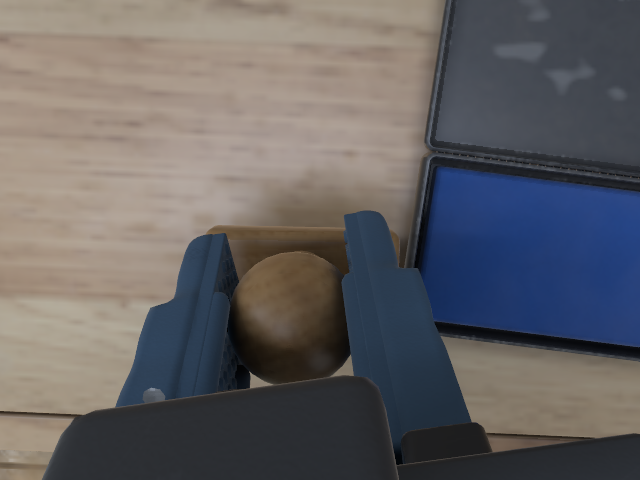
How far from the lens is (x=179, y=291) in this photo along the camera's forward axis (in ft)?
0.428

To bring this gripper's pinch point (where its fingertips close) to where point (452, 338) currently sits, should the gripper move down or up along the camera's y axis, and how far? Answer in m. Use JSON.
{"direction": "down", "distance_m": 0.035}

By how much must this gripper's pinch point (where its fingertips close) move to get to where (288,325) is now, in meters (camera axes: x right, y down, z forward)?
(0.001, 0.011, -0.035)

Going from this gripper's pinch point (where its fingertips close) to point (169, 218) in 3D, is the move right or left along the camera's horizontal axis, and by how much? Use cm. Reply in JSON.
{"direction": "left", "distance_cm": 5.6}

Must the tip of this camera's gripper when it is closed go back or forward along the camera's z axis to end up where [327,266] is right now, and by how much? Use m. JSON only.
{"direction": "back", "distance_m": 0.024}

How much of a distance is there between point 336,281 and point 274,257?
0.054ft

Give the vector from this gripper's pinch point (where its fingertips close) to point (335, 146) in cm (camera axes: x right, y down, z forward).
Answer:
(1.4, -4.6, 7.9)

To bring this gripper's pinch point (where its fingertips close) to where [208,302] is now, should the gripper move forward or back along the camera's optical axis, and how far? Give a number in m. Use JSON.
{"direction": "back", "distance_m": 0.033}

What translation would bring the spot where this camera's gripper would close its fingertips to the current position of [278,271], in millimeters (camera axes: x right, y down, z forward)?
(-2, 0, -30)

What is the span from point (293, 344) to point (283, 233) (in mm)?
64

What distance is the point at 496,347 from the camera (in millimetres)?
249

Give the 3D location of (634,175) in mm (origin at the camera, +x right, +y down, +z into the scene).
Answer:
(125, -26, 228)

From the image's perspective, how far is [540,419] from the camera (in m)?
0.254

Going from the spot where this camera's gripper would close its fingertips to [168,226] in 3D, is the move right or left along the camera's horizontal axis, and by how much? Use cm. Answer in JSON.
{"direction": "left", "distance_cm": 5.7}

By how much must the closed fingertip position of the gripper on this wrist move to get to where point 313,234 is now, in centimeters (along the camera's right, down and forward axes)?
(0.5, -0.9, 2.3)

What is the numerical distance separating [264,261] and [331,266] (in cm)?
1.6

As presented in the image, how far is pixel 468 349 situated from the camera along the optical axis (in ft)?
0.819

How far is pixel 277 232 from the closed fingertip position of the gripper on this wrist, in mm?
26

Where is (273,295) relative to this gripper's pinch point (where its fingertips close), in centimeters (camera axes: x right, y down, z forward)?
(-0.3, 0.5, -3.3)

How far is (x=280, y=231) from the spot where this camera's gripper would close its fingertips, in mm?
26
